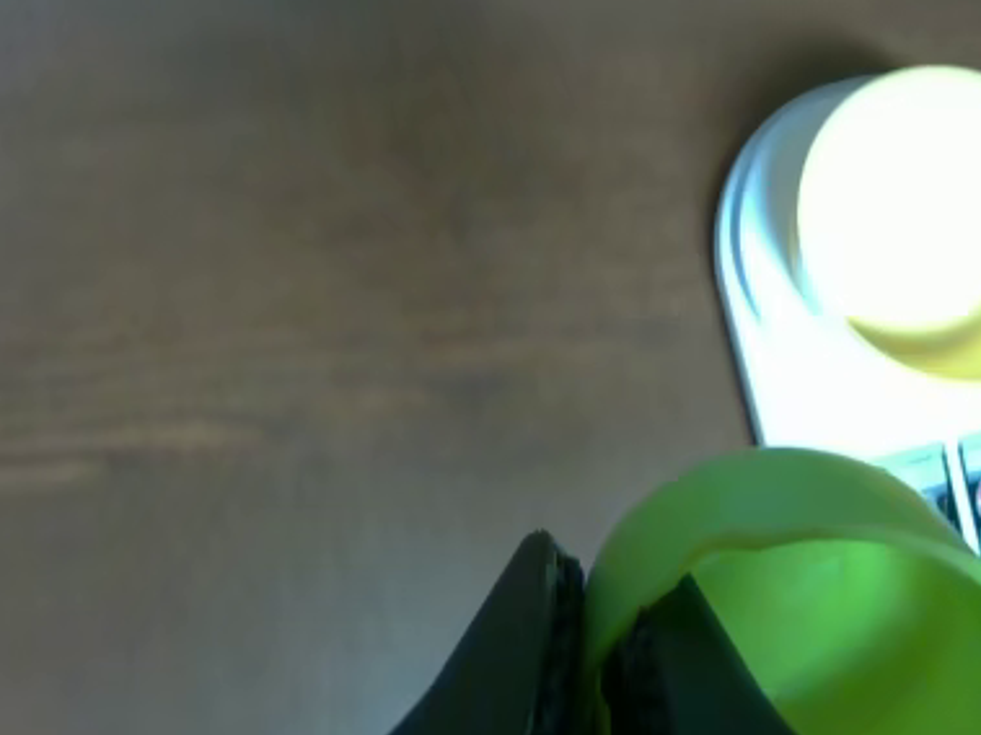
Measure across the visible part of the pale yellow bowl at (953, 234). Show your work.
Physical size ≈ 11.5 cm
Edge pixels: (953, 68), (953, 376)
Apparent size = 376 - 68 = 308 px
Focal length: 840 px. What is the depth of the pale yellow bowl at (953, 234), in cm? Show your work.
Depth = focal length × physical size / apparent size = 840 × 11.5 / 308 = 31.4 cm
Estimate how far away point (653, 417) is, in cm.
35.8
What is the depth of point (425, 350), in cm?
35.3
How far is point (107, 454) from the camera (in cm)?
32.9
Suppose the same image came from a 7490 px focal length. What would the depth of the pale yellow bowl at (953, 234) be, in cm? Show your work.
Depth = focal length × physical size / apparent size = 7490 × 11.5 / 308 = 279.7 cm
